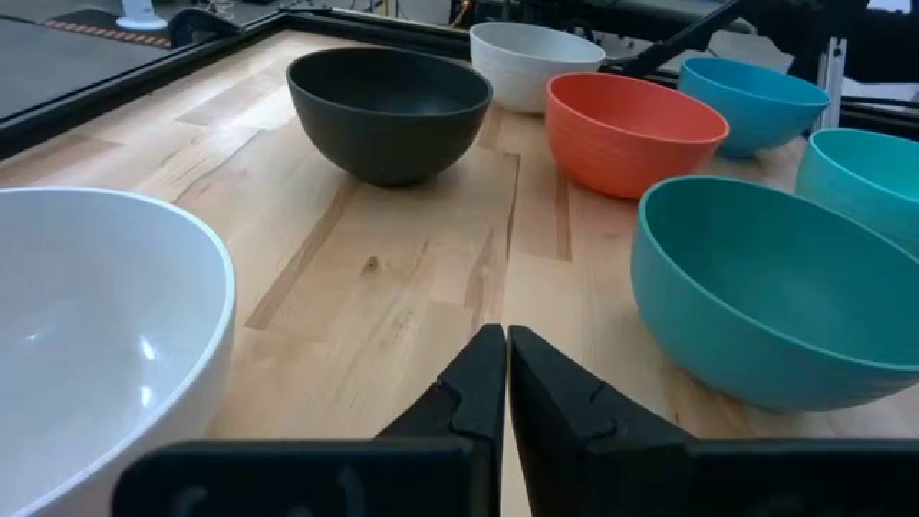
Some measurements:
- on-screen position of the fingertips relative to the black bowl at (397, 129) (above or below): below
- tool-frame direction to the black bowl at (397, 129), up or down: up
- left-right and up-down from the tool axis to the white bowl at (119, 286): left 16.4 cm, then down 2.5 cm
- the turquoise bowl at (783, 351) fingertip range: 14.5 cm
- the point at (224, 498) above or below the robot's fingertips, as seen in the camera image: below
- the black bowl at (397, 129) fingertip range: 22.0 cm
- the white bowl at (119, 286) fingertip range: 18.9 cm
